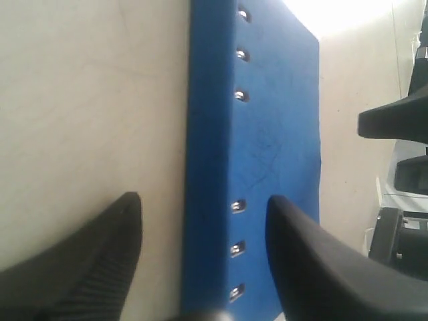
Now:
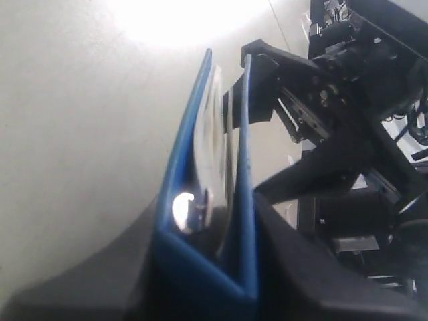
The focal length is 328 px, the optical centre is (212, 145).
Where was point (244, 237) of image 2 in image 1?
on the gripper
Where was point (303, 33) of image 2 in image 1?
[411, 52]
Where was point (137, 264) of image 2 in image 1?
on the gripper
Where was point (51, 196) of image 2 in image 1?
hidden
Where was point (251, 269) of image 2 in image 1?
on the gripper
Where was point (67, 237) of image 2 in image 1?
hidden
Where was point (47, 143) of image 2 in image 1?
hidden
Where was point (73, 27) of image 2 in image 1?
out of view
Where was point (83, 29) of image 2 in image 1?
out of view
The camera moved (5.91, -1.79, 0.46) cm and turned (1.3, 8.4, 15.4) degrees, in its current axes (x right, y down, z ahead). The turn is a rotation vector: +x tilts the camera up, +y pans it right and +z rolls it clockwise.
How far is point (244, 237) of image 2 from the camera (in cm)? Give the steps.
In image 1: it moves with the camera, so can't triangulate
Depth ≈ 8.3 cm
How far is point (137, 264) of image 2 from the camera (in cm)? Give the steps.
In image 1: it moves with the camera, so can't triangulate
Depth ≈ 7.0 cm
